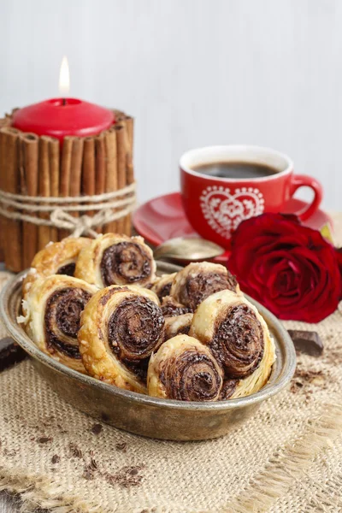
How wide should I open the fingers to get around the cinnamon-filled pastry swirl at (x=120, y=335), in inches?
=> approx. 2 in
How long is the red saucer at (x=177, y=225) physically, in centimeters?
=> approx. 14 cm
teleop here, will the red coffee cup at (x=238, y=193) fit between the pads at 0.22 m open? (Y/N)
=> Y
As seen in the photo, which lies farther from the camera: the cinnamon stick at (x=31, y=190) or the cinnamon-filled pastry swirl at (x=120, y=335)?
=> the cinnamon stick
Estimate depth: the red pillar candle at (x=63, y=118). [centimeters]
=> approx. 71 cm
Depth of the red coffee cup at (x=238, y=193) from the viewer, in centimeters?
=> approx. 74 cm
